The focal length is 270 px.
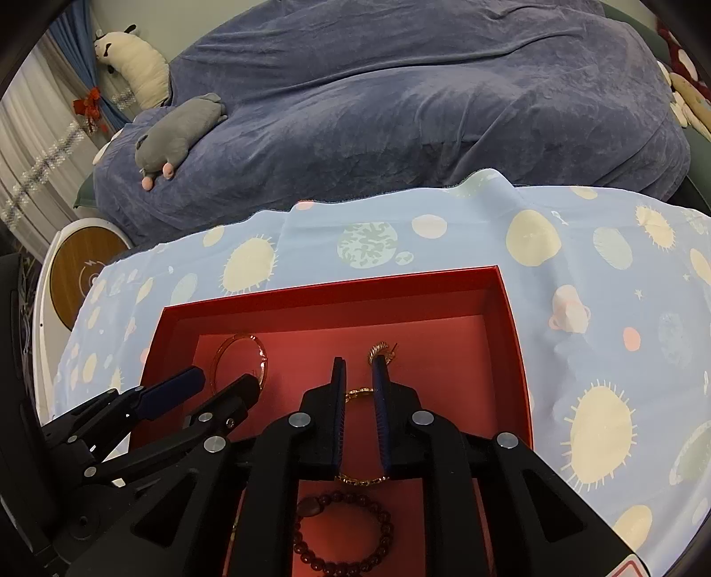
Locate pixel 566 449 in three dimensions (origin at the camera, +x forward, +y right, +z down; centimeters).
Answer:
(10.0, 11.4, 8.2)

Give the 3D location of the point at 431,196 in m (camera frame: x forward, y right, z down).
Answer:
(0.232, 0.067, -0.093)

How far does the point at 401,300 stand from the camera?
156 mm

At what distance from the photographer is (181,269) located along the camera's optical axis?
0.948ft

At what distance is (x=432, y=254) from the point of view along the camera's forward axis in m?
0.20

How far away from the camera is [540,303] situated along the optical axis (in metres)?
0.15

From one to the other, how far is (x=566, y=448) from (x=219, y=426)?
0.17m

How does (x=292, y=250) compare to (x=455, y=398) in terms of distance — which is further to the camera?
(x=292, y=250)

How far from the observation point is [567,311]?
0.441 ft

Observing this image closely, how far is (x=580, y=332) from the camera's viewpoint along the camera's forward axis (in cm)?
12.8

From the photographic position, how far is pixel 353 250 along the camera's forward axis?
0.738 feet

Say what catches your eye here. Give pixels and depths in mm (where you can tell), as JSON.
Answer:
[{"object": "gold bracelet", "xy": [357, 392]}, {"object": "small earring", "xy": [380, 352]}, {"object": "box", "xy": [512, 336], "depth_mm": 109}, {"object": "dark red bead bracelet", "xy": [341, 533]}, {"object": "blue cloth", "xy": [601, 311]}]

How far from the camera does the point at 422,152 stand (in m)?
0.56

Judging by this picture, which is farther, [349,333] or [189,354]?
[189,354]

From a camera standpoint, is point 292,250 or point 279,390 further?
point 292,250

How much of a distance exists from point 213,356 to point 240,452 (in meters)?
0.16

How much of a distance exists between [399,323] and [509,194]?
14.1 centimetres

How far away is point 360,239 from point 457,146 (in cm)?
48.6
